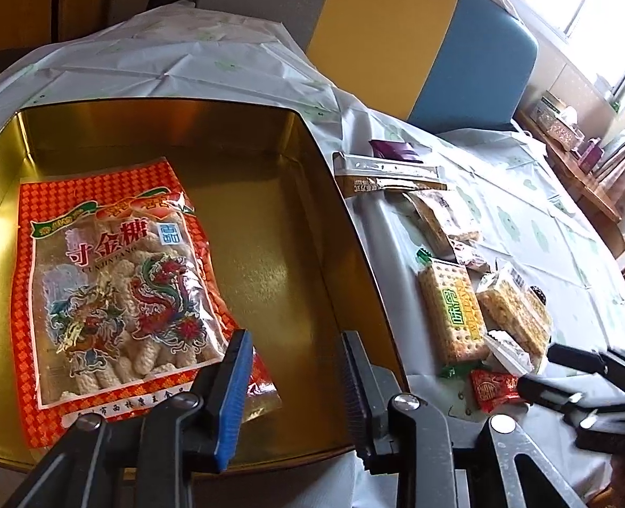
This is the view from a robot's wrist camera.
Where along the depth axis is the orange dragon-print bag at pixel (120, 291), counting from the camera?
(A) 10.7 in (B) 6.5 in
B
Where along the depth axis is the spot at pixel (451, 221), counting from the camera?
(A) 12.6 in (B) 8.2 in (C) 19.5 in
A
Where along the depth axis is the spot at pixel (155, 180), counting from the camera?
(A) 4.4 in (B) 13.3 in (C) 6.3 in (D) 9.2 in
D
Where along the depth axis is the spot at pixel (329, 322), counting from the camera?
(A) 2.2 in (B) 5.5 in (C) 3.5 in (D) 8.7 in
D
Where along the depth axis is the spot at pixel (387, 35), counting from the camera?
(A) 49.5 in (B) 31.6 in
B
